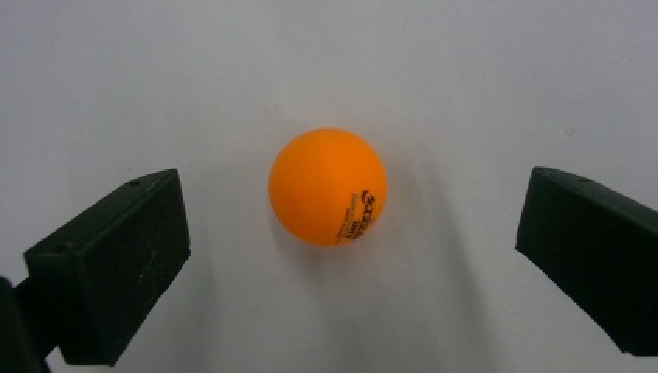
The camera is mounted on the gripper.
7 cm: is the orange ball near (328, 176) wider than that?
No.
